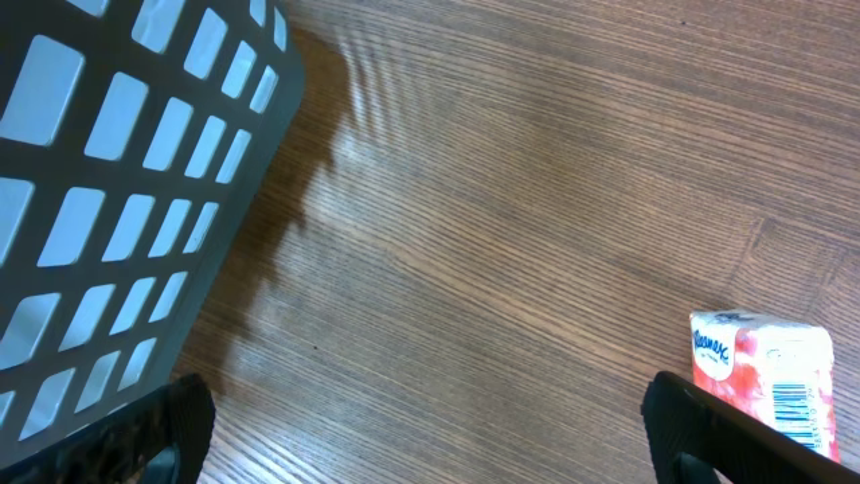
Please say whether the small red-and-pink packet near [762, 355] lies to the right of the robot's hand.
Yes
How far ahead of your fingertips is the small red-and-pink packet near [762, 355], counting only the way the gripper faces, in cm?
Roughly 5.7 centimeters.
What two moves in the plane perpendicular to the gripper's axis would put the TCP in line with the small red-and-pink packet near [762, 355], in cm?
12.6 centimeters to the right / 3.7 centimeters down.
